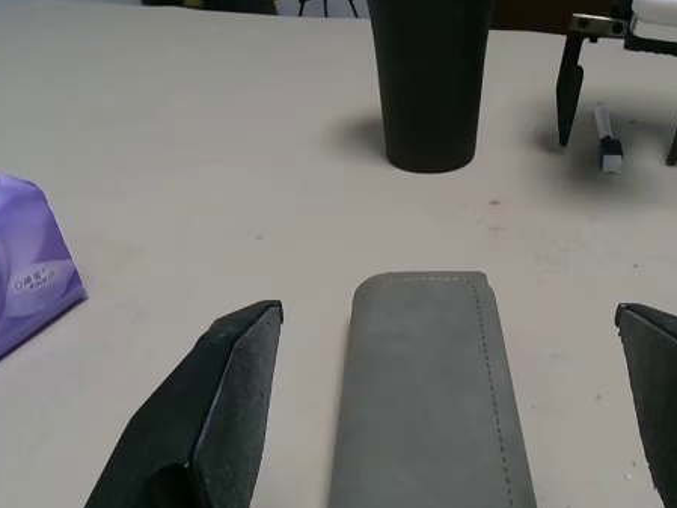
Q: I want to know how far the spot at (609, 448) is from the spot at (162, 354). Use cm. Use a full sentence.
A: In the real scene, the spot at (609, 448) and the spot at (162, 354) are separated by 17.9 cm, point to point.
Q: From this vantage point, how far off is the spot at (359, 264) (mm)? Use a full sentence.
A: Relative to the camera, the spot at (359, 264) sits at a depth of 300 mm.
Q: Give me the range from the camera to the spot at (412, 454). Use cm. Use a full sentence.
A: The spot at (412, 454) appears at a camera distance of 16.9 cm.
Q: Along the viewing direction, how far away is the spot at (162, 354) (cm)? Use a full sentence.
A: Relative to the camera, the spot at (162, 354) sits at a depth of 25.6 cm.
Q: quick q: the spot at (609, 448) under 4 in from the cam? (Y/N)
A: N
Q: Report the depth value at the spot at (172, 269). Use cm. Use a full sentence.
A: Measured from the camera, the spot at (172, 269) is 31.3 cm away.
